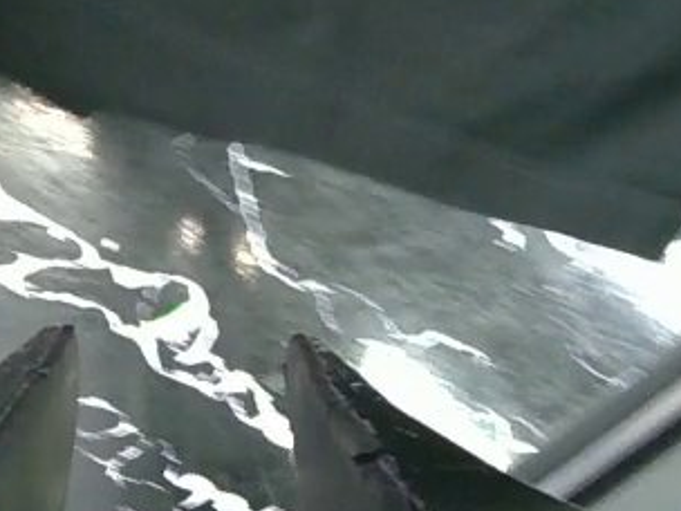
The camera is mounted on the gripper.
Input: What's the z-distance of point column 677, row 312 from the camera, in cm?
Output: 30.2
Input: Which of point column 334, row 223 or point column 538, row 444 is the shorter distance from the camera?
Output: point column 334, row 223
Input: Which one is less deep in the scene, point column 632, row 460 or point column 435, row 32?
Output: point column 435, row 32
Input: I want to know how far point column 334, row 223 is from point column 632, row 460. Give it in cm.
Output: 15.8
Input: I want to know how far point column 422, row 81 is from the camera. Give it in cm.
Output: 23.4
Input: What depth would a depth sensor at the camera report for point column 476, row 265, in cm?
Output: 27.0
